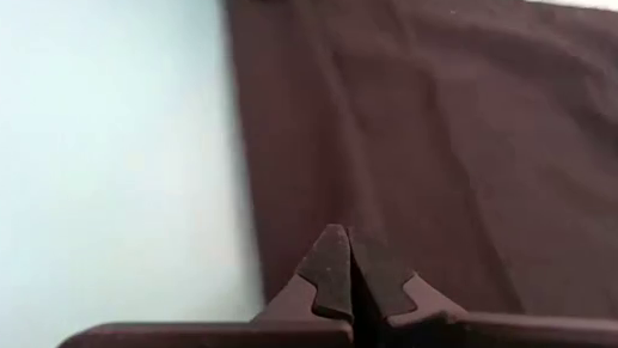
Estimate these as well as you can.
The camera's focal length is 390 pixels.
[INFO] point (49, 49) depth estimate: 7.2in
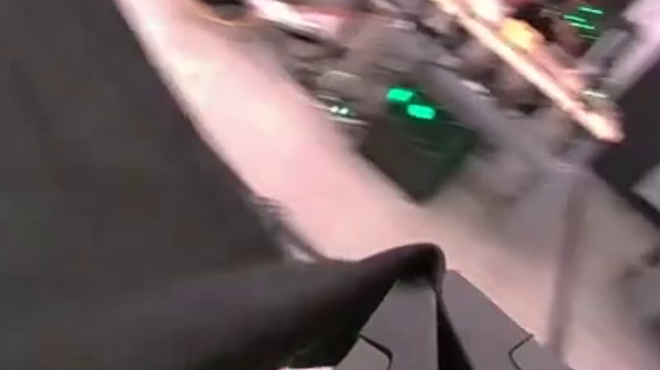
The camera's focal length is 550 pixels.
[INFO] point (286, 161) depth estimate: 105.5in
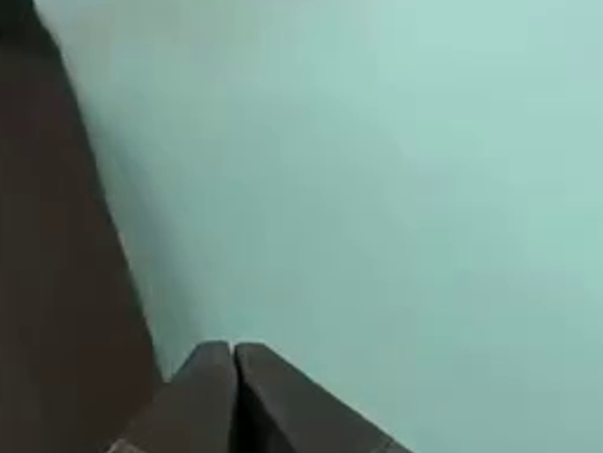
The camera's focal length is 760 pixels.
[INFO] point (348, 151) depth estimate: 10.7in
